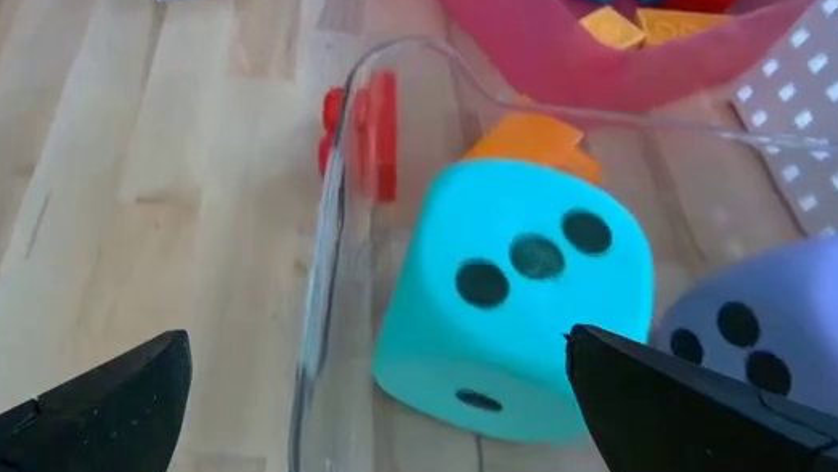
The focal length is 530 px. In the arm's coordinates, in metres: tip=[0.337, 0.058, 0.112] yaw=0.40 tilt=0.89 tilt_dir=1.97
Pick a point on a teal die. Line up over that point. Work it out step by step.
Teal die: pixel (528, 256)
Going straight down, the gripper lands at: (367, 464)
Gap right in the image ≈ 0.049 m
Gap up in the image ≈ 0.049 m
Image right, in the arm's axes = (cos(yaw), sin(yaw)) = (cos(0.40), sin(0.40)) = (0.921, 0.389)
Image up, in the arm's axes = (-sin(yaw), cos(yaw)) = (-0.389, 0.921)
Move = gap right * image right + gap up * image up = 0.049 * (0.921, 0.389) + 0.049 * (-0.389, 0.921) = (0.026, 0.064) m
Target = tip + move = (0.337, 0.058) + (0.026, 0.064) = (0.363, 0.122) m
Length of the move = sqrt(0.026^2 + 0.064^2) = 0.069 m
Lined up before the move (within 0.02 m)? 0.069 >= 0.02, so no
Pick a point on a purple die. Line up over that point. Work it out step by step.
Purple die: pixel (764, 321)
Going straight down, the gripper lands at: (367, 464)
Gap right in the image ≈ 0.135 m
Gap up in the image ≈ 0.035 m
Image right, in the arm's axes = (cos(yaw), sin(yaw)) = (cos(0.40), sin(0.40)) = (0.921, 0.389)
Image up, in the arm's axes = (-sin(yaw), cos(yaw)) = (-0.389, 0.921)
Move = gap right * image right + gap up * image up = 0.135 * (0.921, 0.389) + 0.035 * (-0.389, 0.921) = (0.111, 0.085) m
Target = tip + move = (0.337, 0.058) + (0.111, 0.085) = (0.448, 0.143) m
Length of the move = sqrt(0.111^2 + 0.085^2) = 0.140 m
Lined up before the move (within 0.02 m)? 0.140 >= 0.02, so no
